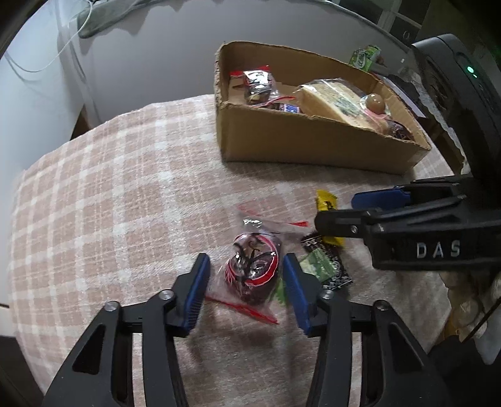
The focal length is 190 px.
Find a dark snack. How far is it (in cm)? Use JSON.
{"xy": [251, 271], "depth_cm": 12.2}
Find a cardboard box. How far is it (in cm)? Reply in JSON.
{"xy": [251, 133], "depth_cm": 13.4}
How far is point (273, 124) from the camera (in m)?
0.125
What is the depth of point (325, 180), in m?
0.174
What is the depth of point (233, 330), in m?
0.111
